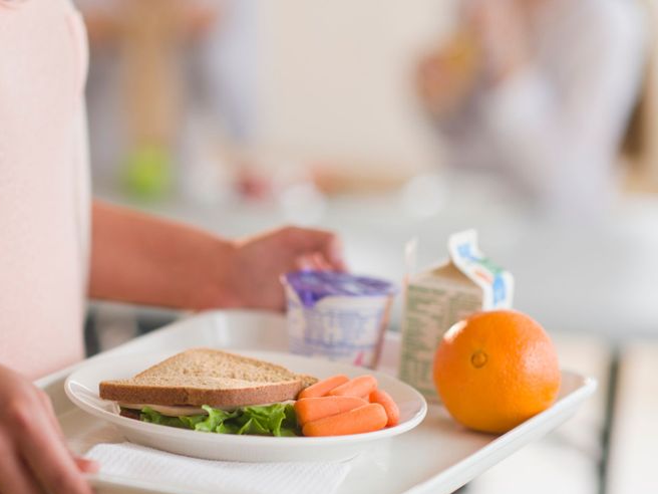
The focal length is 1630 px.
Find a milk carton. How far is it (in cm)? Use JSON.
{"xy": [447, 303], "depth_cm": 115.5}
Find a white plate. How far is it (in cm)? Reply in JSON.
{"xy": [238, 444], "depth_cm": 96.2}
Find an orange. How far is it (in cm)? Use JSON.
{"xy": [496, 371], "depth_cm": 104.9}
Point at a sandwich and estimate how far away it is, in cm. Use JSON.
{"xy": [212, 395], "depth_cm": 100.1}
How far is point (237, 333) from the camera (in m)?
1.334
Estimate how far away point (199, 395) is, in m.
1.003
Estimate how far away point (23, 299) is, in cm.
112.5
